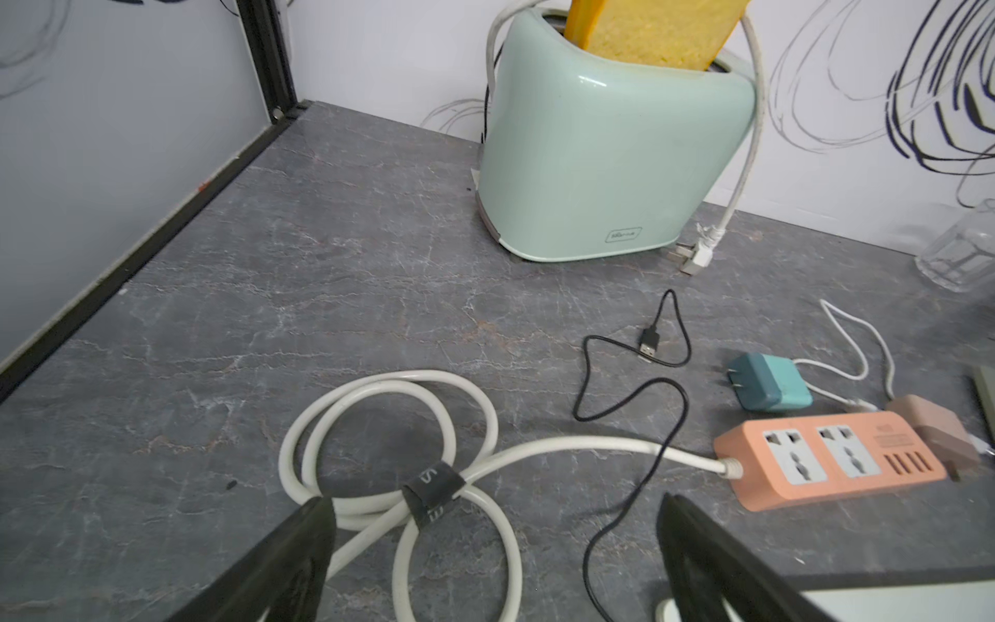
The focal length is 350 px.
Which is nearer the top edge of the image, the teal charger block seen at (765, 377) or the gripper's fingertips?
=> The teal charger block seen at (765, 377)
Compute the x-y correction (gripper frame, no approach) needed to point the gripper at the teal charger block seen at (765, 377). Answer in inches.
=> 8.6 in to the right, 3.1 in down
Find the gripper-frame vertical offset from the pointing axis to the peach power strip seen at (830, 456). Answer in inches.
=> 4.1 in down
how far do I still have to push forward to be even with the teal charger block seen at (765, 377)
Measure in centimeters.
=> Approximately 16.4 cm
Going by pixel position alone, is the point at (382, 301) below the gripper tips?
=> No
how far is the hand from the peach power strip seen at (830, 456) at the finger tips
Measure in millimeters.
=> Approximately 279 mm
